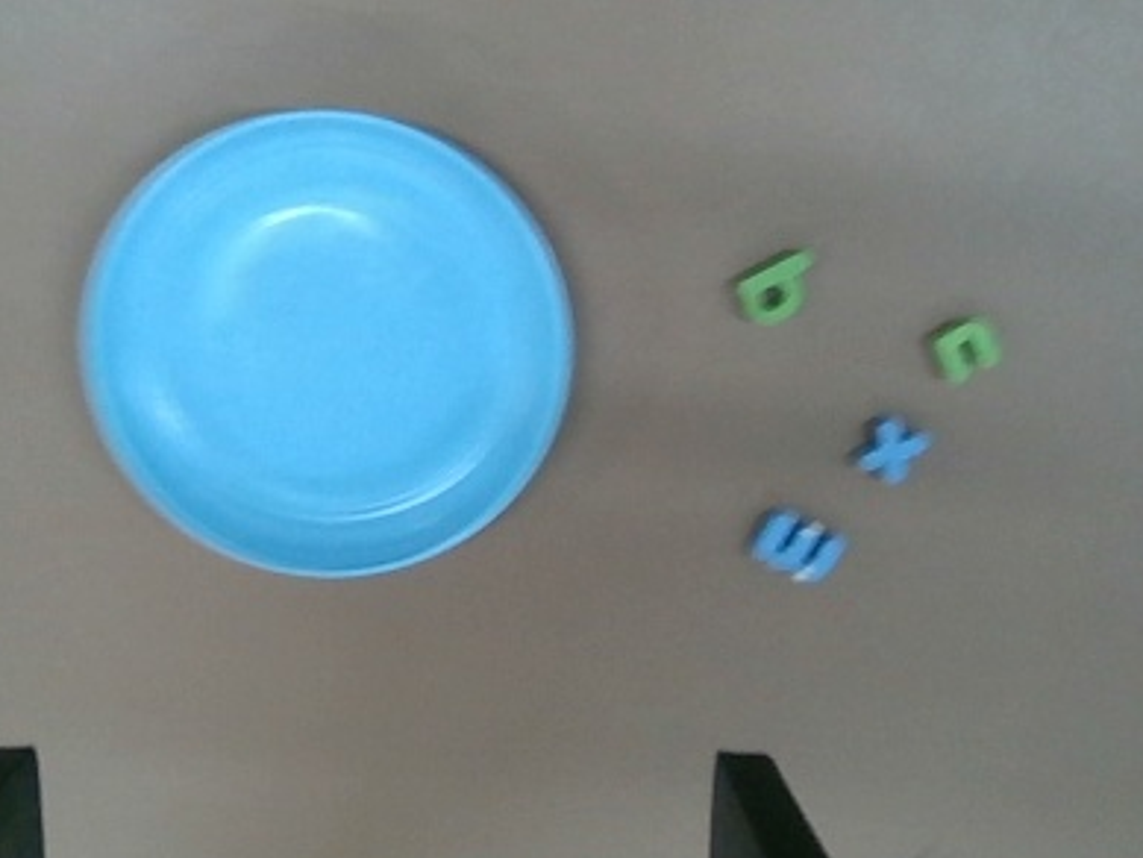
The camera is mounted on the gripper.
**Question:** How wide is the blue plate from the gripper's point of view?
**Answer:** about 20.1 centimeters

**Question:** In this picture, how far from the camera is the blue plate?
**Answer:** about 49.2 centimeters

